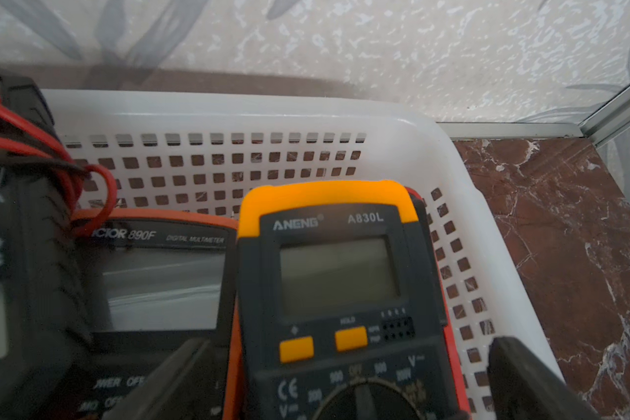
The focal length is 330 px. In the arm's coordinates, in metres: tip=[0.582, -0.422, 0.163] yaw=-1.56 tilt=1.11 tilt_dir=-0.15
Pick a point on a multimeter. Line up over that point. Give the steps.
Multimeter: at (351, 361)
Where the gripper would land: (344, 358)
Offset right in the picture ~ 0.003 m
Offset up in the picture ~ -0.001 m
Picture right, in the arm's axes = (cos(yaw), sin(yaw)) = (cos(-1.56), sin(-1.56)) = (0.011, -1.000)
Picture up, in the arm's axes = (-sin(yaw), cos(yaw)) = (1.000, 0.011)
Move = offset right * picture right + offset up * picture up = 0.003 * (0.011, -1.000) + (-0.001) * (1.000, 0.011) = (-0.001, -0.003) m
New position = tip + move = (0.582, -0.422) + (-0.001, -0.003) = (0.581, -0.425) m
Distance to move = sqrt((-0.001)**2 + (-0.003)**2) = 0.003 m
Lined up before moving (within 0.02 m)? 0.003 < 0.02, so yes
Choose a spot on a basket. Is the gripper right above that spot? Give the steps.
Basket: at (187, 149)
Where the gripper would land: (344, 358)
Offset right in the picture ~ -0.073 m
Offset up in the picture ~ 0.095 m
Picture right, in the arm's axes = (cos(yaw), sin(yaw)) = (cos(-1.56), sin(-1.56)) = (0.011, -1.000)
Picture up, in the arm's axes = (-sin(yaw), cos(yaw)) = (1.000, 0.011)
Move = offset right * picture right + offset up * picture up = -0.073 * (0.011, -1.000) + 0.095 * (1.000, 0.011) = (0.094, 0.074) m
New position = tip + move = (0.582, -0.422) + (0.094, 0.074) = (0.676, -0.348) m
Distance to move = sqrt(0.094**2 + 0.074**2) = 0.120 m
Lined up (within 0.02 m)? 0.120 >= 0.02, so no
